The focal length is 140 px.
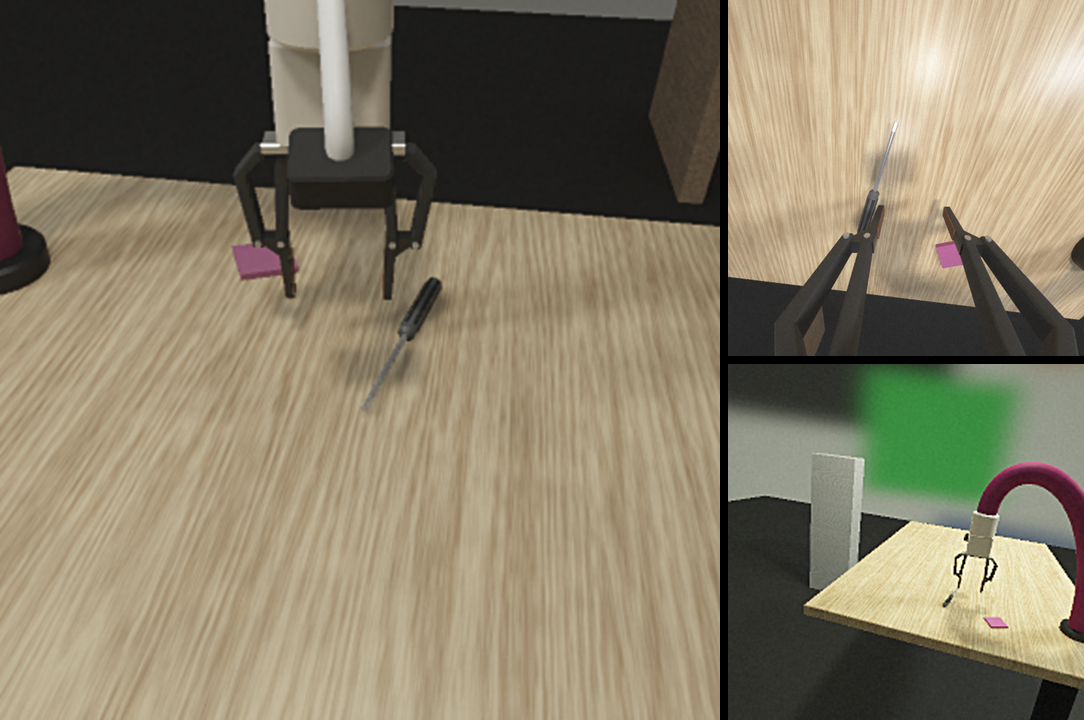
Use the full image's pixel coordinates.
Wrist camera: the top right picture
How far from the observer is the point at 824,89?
13.9 centimetres

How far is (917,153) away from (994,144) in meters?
0.085

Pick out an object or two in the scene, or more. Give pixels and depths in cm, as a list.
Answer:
- tile (948, 254): 21.3 cm
- screwdriver (874, 193): 17.0 cm

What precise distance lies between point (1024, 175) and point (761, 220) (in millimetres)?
360

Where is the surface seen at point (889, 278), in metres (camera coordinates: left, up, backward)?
(0.029, -0.178, -0.248)

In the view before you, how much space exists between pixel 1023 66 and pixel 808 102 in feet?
0.686

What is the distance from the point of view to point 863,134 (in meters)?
0.154

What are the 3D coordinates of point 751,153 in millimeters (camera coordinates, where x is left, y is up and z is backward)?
(182, 29, -166)

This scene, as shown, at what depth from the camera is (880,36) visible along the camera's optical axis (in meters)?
0.122

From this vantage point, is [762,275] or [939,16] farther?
[762,275]

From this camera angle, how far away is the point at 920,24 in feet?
0.390

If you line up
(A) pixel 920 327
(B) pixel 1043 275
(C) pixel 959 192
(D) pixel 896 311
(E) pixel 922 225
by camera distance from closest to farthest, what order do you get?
(C) pixel 959 192 < (E) pixel 922 225 < (B) pixel 1043 275 < (D) pixel 896 311 < (A) pixel 920 327

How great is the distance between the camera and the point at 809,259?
234 mm

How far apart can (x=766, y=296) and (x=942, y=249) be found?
2.737 m

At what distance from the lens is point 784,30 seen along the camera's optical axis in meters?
0.122

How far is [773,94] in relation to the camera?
5.57 inches

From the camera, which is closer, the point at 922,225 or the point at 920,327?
the point at 922,225

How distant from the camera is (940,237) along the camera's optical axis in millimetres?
208
